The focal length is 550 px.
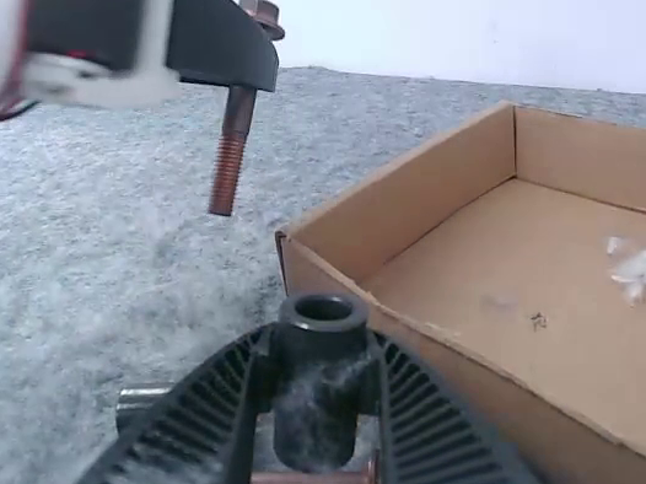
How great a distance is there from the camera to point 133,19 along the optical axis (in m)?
0.120

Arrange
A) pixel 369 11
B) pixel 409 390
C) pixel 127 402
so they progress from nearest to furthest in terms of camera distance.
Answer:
pixel 409 390
pixel 127 402
pixel 369 11

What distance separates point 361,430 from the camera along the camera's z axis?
0.544 ft

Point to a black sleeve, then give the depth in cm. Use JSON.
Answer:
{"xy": [315, 403], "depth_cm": 10.8}

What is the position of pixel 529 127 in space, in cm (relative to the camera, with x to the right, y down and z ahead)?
(10.0, -5.6, 26.2)

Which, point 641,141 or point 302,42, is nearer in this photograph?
point 641,141

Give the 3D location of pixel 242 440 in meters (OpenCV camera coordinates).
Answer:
(-0.013, 0.033, 0.094)

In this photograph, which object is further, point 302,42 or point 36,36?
point 302,42

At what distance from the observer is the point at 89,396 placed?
19.4cm

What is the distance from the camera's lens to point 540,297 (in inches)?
8.03

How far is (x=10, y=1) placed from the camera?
0.340 feet

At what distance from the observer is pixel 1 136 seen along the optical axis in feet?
1.406

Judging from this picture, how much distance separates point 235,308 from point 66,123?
0.960 ft

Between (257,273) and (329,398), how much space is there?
138mm

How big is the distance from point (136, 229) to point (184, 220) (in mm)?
24

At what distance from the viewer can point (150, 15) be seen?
0.123 metres

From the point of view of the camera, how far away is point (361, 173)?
309 mm

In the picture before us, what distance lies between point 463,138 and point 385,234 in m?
0.060
